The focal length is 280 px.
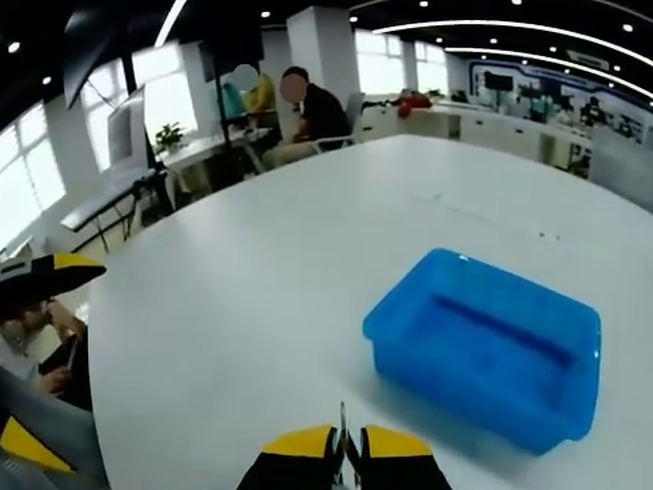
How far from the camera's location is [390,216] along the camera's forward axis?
1.402ft

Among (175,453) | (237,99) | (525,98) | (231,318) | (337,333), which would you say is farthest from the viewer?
(525,98)

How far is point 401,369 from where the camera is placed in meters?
0.174

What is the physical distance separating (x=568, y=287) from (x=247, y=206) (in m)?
0.560

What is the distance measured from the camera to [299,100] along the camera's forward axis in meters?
1.835

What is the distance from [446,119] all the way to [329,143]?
6.667 ft

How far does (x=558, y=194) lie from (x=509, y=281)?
1.623ft

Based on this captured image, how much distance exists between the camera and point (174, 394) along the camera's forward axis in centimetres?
20.0

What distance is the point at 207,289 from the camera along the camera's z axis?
332 millimetres

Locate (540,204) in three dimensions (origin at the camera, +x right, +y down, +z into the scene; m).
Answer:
(0.408, -0.096, 0.431)

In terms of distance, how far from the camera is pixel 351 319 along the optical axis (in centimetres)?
25.4

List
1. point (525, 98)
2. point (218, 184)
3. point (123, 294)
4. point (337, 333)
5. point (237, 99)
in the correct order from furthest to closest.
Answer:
1. point (525, 98)
2. point (218, 184)
3. point (237, 99)
4. point (123, 294)
5. point (337, 333)

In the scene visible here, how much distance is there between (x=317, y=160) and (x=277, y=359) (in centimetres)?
67.4

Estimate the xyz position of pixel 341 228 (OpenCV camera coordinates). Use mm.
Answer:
(21, -24, 413)

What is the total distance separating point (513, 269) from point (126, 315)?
0.507 m

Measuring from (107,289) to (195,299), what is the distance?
23.8 cm

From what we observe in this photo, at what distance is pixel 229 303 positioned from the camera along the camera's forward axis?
0.986ft

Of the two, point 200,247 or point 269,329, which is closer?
point 269,329

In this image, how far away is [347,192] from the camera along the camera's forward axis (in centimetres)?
53.6

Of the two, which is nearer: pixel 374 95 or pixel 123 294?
pixel 123 294

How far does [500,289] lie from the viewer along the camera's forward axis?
0.207 meters

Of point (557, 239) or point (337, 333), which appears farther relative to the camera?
point (557, 239)

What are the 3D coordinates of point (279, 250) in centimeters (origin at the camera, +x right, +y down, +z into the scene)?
(-6.4, 0.7, 38.4)
